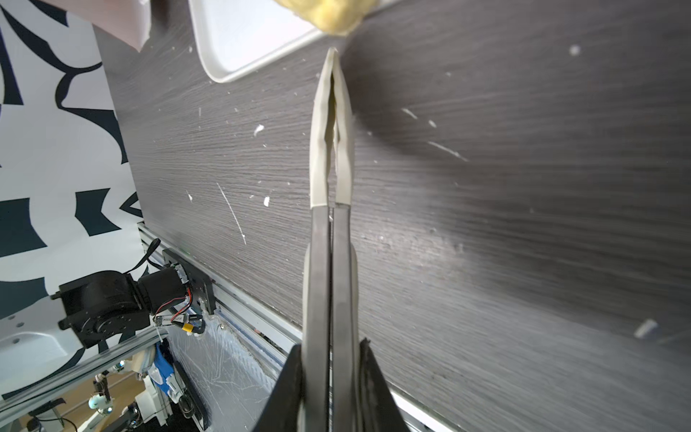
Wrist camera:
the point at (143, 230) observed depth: 24 in
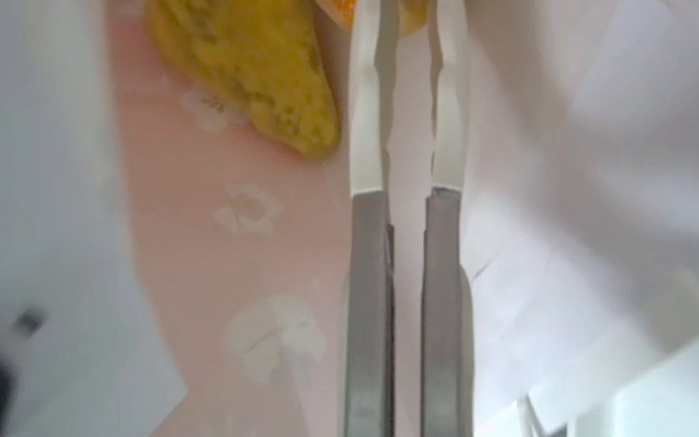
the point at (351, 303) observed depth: 3 in
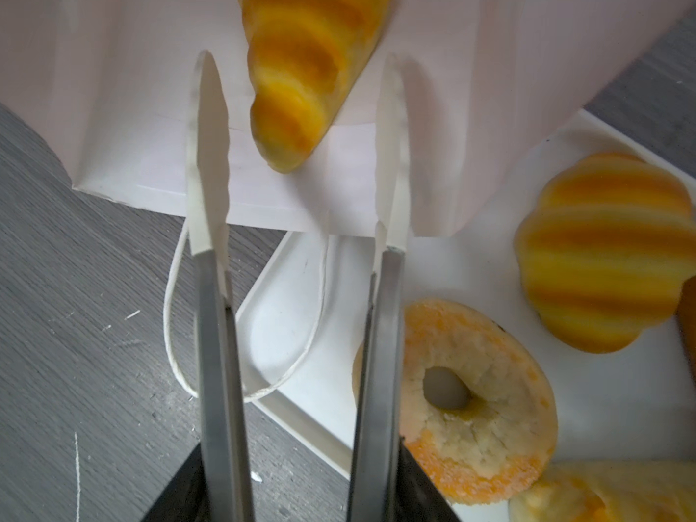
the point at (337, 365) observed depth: 7 in
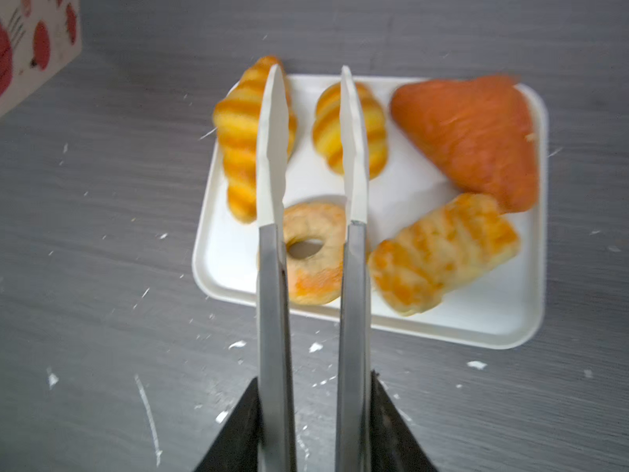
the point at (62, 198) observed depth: 12 in
